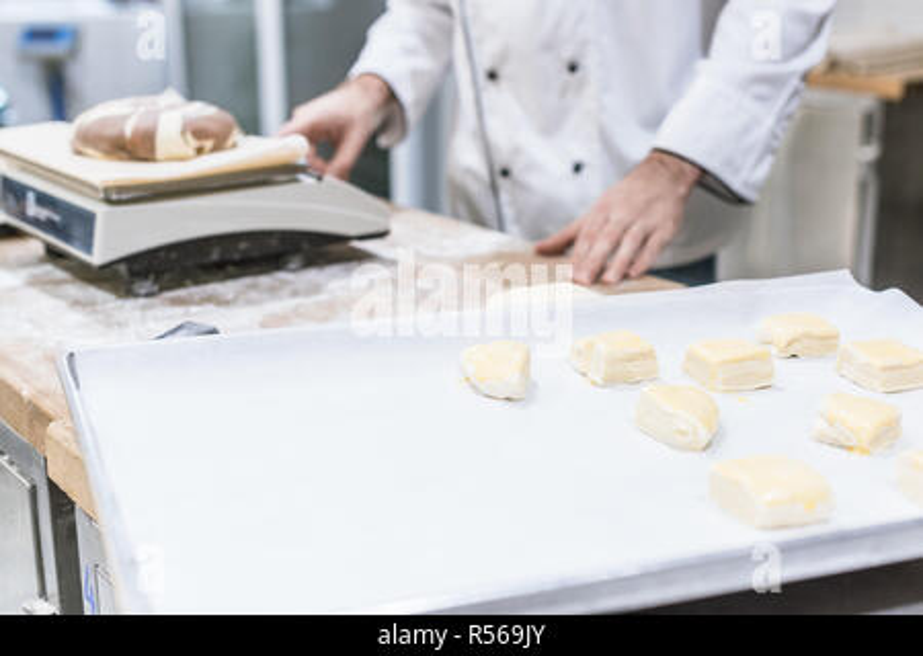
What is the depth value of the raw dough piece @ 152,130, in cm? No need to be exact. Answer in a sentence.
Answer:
The depth of the raw dough piece @ 152,130 is 169 cm.
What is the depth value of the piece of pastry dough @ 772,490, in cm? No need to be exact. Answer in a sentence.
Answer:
The depth of the piece of pastry dough @ 772,490 is 117 cm.
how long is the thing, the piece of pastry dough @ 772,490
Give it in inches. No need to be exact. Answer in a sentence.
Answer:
From one end to the other, the piece of pastry dough @ 772,490 is roughly 3 in.
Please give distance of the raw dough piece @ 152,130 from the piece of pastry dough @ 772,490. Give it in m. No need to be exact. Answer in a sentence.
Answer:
As the crow flies, the raw dough piece @ 152,130 to the piece of pastry dough @ 772,490 is 0.80 m.
